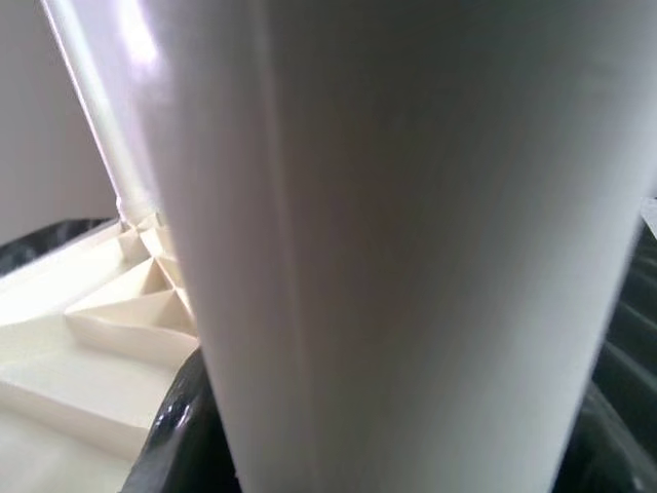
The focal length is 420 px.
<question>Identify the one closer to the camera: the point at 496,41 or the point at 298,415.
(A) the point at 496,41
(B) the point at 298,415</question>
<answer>(A) the point at 496,41</answer>
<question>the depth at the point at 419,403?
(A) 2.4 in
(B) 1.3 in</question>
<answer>(A) 2.4 in</answer>
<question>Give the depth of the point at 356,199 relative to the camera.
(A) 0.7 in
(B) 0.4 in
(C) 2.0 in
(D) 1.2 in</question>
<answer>(C) 2.0 in</answer>
